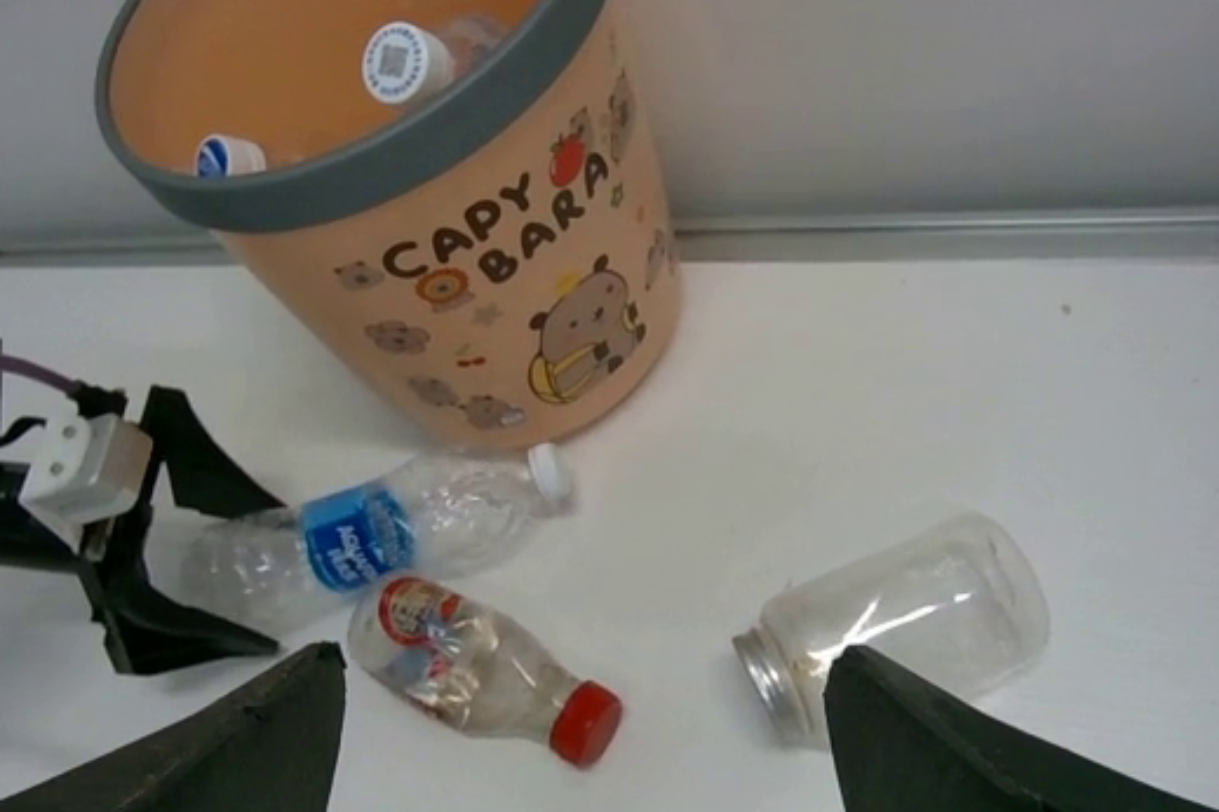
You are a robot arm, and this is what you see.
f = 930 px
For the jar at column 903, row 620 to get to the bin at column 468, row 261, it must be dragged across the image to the left.
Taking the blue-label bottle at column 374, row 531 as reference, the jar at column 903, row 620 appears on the right side in the photo.
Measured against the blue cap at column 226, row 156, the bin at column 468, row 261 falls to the right in the image.
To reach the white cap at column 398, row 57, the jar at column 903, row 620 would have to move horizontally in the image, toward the left.
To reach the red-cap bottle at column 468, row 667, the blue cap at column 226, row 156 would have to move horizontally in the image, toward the right.
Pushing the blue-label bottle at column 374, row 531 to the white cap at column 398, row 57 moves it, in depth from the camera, closer
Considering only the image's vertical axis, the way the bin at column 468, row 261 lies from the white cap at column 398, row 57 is down.
